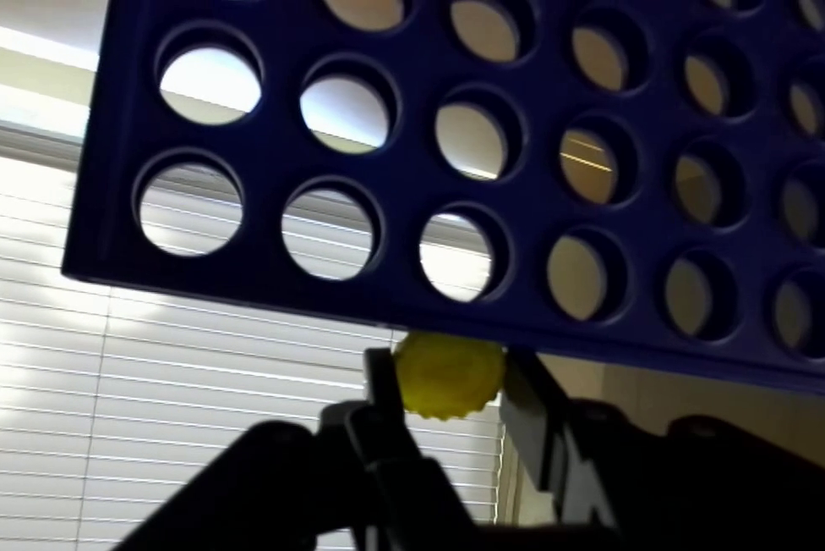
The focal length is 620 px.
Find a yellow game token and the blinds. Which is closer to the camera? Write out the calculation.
Yellow game token: at (447, 377), depth ~ 15.8 cm
Blinds: at (150, 466), depth ~ 67.5 cm
Compare the depths: 15.8 < 67.5
Closer: yellow game token
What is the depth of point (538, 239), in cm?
16.4
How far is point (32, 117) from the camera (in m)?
0.66
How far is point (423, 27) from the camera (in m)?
0.16
